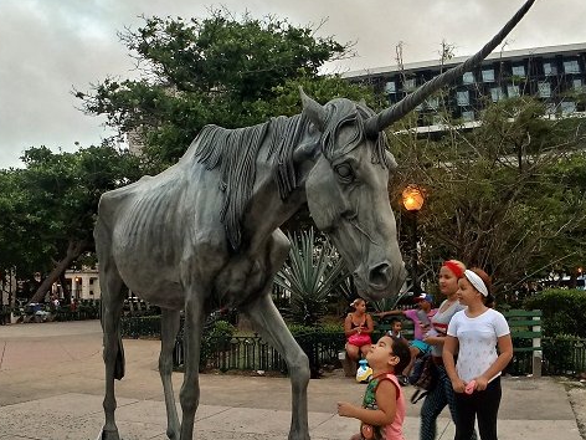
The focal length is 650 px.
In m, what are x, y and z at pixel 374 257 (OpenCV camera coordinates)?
(0.39, 0.19, 3.20)

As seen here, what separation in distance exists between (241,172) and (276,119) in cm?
41

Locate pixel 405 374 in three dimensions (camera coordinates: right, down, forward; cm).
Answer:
(69, 95, 402)

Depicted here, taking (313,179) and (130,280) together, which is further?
(130,280)

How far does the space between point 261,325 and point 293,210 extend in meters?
0.85

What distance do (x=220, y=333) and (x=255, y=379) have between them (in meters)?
1.73

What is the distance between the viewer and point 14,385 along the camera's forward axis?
382 inches

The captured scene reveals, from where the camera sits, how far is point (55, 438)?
602 centimetres

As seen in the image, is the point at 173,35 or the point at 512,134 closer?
the point at 512,134

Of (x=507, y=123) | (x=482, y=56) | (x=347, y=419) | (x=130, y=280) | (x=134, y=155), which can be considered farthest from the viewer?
(x=134, y=155)

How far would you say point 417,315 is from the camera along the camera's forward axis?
759 cm

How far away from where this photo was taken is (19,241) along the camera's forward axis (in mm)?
31914

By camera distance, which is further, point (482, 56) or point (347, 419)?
point (347, 419)

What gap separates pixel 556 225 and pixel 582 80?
65.1m

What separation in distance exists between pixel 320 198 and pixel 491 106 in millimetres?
16845

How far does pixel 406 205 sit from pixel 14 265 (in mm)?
32228

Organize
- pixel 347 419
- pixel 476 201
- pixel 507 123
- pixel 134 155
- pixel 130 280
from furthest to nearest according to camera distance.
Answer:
1. pixel 134 155
2. pixel 507 123
3. pixel 476 201
4. pixel 347 419
5. pixel 130 280

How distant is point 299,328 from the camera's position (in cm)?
1192

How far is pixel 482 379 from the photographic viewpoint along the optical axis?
13.8ft

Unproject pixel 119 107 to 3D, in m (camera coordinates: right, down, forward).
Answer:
(-6.96, -4.51, 25.81)

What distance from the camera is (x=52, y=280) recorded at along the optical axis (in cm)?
3514

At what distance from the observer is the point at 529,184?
18492 mm

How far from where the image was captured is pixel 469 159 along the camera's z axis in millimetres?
17058
